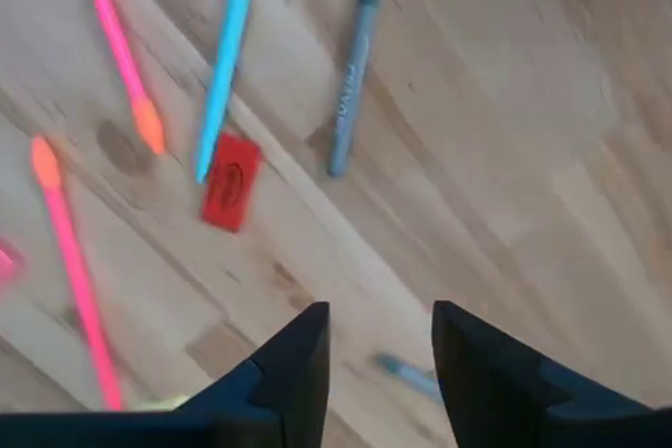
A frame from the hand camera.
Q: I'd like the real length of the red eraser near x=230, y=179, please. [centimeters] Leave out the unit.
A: 4.9
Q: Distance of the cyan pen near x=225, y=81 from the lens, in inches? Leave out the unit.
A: 7.9
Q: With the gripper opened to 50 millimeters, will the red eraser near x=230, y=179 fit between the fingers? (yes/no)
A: yes
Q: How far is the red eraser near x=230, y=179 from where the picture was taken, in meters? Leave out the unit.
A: 0.218
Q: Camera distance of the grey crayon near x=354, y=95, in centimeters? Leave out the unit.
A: 20.0
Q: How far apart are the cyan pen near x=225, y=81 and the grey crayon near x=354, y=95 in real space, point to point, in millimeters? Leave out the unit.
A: 60
